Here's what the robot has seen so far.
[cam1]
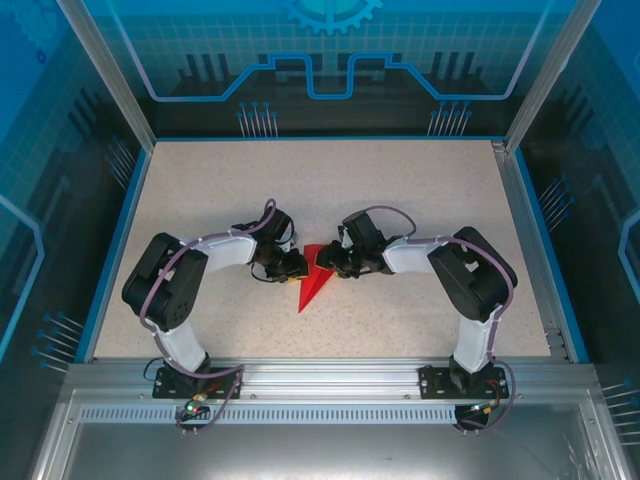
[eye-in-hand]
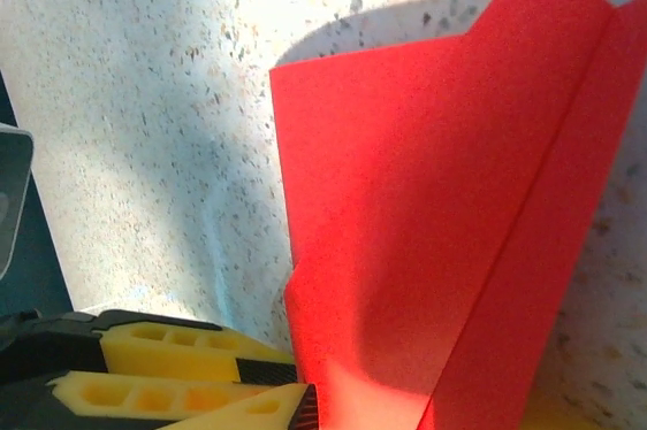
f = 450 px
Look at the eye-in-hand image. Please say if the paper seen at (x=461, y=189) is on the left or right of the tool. right
